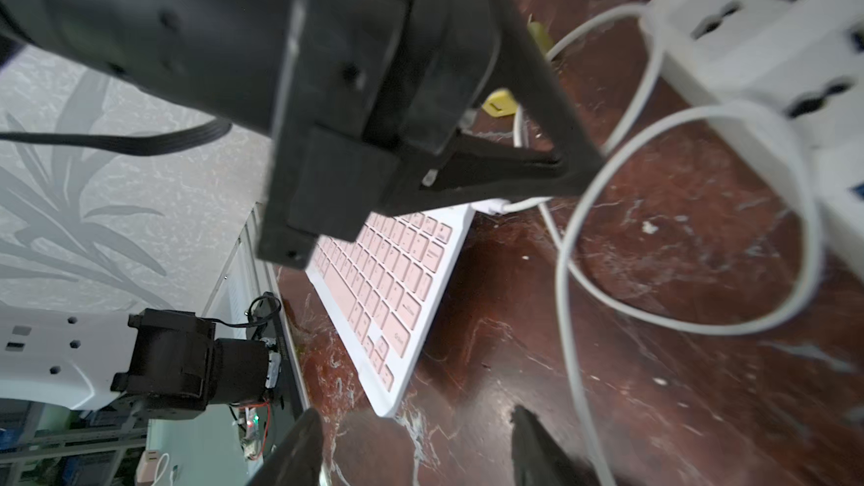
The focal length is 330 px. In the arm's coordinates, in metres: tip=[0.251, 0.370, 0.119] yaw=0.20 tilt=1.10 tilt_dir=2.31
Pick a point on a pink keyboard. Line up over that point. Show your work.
Pink keyboard: at (393, 283)
Going straight down, the gripper lands at: (570, 408)
Gap right in the image ≈ -0.088 m
Gap up in the image ≈ 0.069 m
Image right, in the arm's axes = (cos(yaw), sin(yaw)) = (cos(0.20), sin(0.20)) = (0.980, 0.199)
Image up, in the arm's axes = (-sin(yaw), cos(yaw)) = (-0.199, 0.980)
Move = gap right × image right + gap up × image up = -0.088 × (0.980, 0.199) + 0.069 × (-0.199, 0.980) = (-0.100, 0.050) m
Target = tip + move = (0.251, 0.370) + (-0.100, 0.050) = (0.151, 0.420) m
Length of the move = √((-0.100)² + 0.050²) = 0.112 m
Lined up already (within 0.02 m)? 0.112 ≥ 0.02, so no
